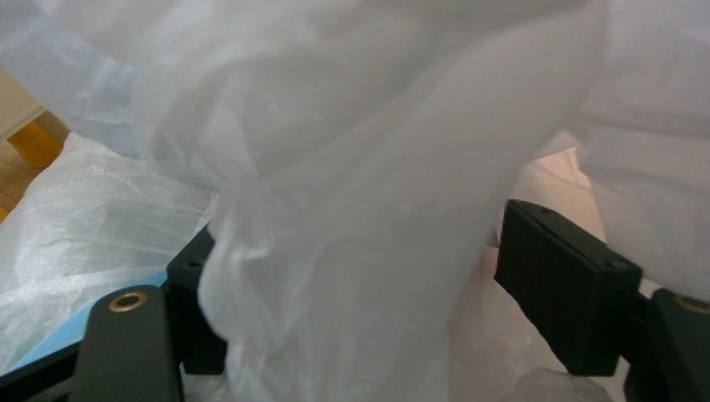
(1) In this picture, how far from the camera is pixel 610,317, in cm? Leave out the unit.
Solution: 6.5
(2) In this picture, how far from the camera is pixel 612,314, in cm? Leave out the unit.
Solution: 6.5
